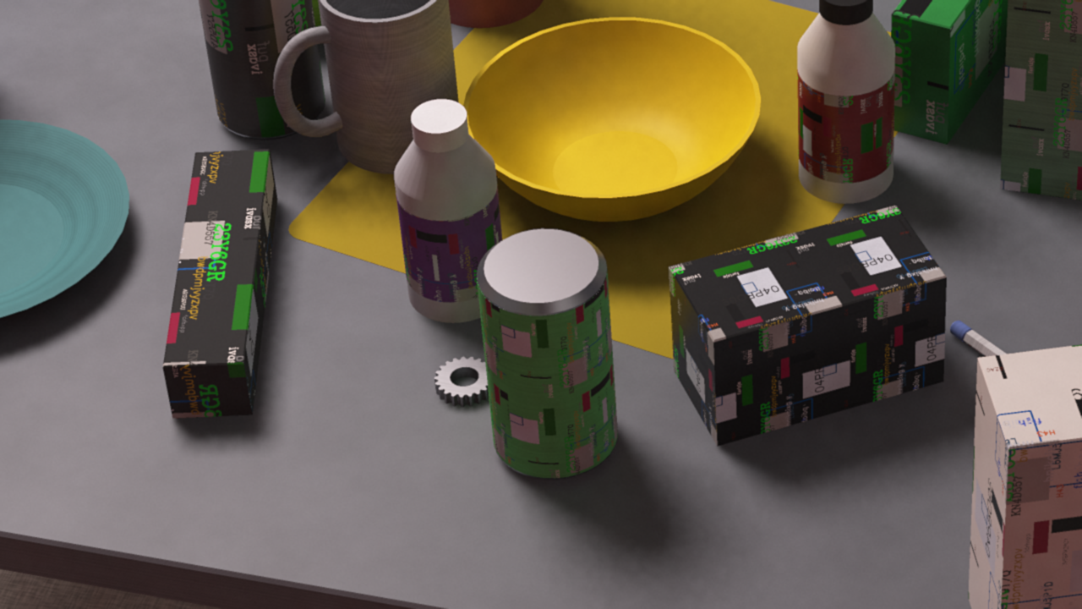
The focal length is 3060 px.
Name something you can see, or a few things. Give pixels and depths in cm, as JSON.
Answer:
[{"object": "gear", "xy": [458, 372], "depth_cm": 166.0}, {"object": "box", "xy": [807, 324], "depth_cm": 157.5}]

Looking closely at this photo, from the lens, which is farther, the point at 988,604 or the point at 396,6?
the point at 396,6

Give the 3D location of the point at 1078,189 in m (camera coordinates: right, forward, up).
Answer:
(0.306, 1.739, 0.066)

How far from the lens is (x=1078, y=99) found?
66.86 inches

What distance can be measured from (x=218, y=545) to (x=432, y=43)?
1.128ft

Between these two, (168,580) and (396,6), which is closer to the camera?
(168,580)

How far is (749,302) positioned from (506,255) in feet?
0.431

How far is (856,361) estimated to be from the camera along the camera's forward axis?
1604 mm

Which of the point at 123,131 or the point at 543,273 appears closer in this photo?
the point at 543,273

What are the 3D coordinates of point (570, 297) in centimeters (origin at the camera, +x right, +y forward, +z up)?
(1.5, 152.1, 0.4)

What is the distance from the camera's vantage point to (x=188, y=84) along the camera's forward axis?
1.885 m

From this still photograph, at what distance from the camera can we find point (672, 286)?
161.1 centimetres

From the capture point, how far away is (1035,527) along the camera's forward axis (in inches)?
55.03

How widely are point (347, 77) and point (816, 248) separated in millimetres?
318

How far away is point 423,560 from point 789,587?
0.188m

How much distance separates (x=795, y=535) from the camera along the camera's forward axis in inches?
61.26

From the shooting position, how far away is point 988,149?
1785 mm

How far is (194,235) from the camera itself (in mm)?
1710
